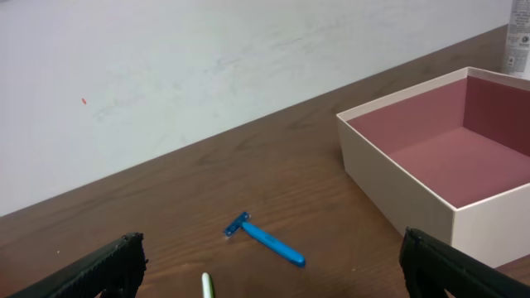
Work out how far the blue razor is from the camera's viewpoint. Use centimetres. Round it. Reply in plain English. About 29 centimetres.
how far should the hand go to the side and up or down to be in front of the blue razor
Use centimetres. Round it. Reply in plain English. Correction is 2 centimetres right and 15 centimetres down.
